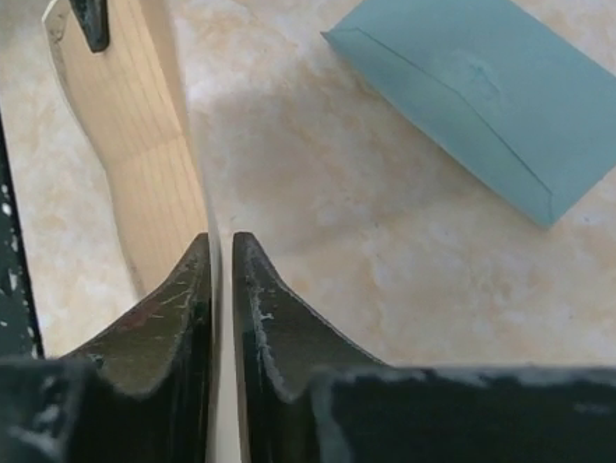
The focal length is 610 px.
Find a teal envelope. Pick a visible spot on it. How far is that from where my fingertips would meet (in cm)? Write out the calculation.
Where the fingertips would meet: pixel (225, 245), depth ≈ 14.9 cm
Teal envelope: pixel (495, 116), depth ≈ 44.0 cm
Forward = object depth − fingertip depth = 44.0 − 14.9 = 29.1 cm
Right of the fingertips ≈ 18.9 cm
Down from the fingertips ≈ -5.4 cm
Straight-line distance = √(forward² + right² + down²) = √(29.1² + 18.9² + (-5.4)²) = 35.1 cm
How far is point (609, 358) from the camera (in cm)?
38.0
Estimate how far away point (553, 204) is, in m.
0.414
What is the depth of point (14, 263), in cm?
50.2
